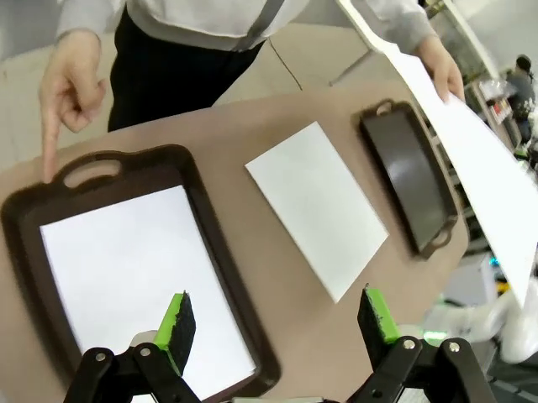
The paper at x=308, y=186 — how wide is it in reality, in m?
Approximately 0.299 m
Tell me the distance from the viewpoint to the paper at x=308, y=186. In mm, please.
Approximately 563 mm
